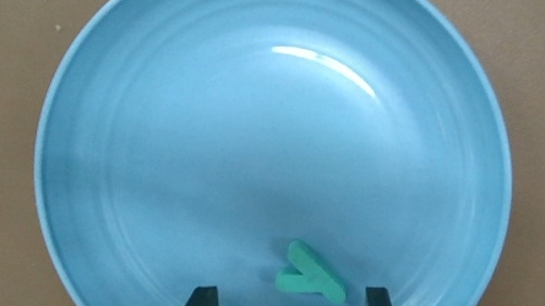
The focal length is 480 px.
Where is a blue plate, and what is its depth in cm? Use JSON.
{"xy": [265, 96], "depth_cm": 20.9}
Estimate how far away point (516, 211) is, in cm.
21.6
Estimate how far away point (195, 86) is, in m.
0.210
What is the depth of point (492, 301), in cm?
22.1
